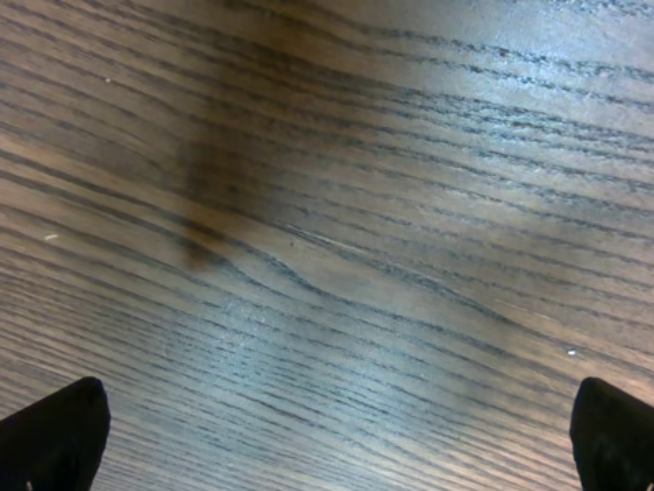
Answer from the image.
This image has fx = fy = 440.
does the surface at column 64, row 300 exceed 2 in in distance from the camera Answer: yes
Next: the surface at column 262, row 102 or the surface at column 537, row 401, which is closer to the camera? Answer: the surface at column 262, row 102
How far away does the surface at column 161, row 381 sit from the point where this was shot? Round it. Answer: 5 in
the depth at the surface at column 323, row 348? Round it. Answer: 5 in
